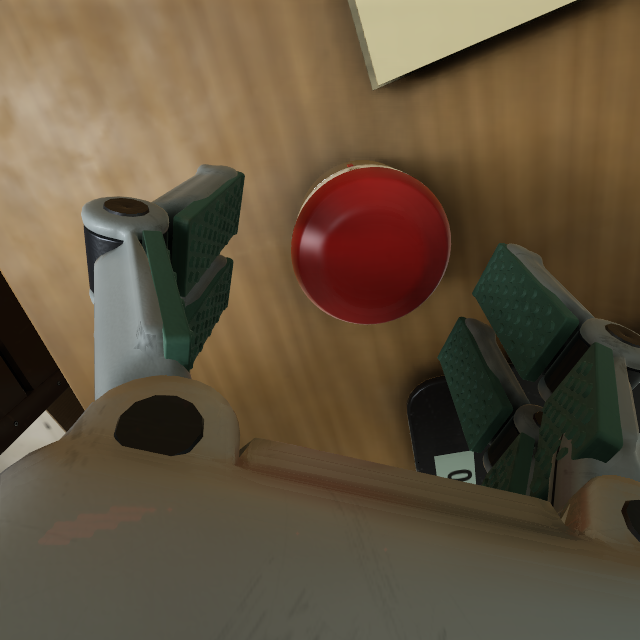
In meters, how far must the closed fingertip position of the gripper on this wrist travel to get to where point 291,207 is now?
0.085

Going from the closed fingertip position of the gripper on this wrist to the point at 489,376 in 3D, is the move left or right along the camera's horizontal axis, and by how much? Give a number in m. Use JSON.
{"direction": "right", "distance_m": 0.040}

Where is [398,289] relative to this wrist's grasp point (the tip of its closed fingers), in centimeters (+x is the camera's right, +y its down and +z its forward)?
(1.9, -0.2, 1.8)

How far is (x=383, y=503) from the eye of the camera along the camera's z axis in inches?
1.47

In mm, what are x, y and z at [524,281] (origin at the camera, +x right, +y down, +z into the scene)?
(57, -11, 108)

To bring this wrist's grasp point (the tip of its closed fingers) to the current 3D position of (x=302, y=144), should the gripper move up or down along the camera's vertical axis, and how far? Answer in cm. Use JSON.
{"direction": "up", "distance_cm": 7.3}

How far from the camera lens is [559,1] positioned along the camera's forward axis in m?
0.143

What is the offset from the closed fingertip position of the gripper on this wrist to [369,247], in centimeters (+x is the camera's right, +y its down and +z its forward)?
(0.7, -1.6, 1.2)

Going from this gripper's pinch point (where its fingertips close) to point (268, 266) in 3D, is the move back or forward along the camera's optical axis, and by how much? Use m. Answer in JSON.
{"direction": "forward", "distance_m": 0.079}

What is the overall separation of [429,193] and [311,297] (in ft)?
0.190

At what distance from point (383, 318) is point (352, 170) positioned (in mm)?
57

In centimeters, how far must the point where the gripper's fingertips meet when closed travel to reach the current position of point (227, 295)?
4.6

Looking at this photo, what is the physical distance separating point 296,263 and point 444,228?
5.6cm

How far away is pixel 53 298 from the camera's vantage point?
216mm

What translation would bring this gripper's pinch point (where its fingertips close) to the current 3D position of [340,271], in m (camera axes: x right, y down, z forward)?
(-0.003, -0.008, 0.015)

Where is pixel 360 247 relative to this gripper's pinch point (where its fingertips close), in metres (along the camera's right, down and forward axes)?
(0.004, -0.016, 0.012)

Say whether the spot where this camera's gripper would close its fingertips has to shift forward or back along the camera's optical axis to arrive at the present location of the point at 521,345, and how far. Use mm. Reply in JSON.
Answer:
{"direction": "back", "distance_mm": 26}

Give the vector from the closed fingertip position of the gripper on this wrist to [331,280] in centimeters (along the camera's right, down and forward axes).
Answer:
(-0.7, -0.5, 1.7)

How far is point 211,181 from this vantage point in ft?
0.340

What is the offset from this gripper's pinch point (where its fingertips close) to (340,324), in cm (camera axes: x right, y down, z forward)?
(0.1, 1.2, 9.4)
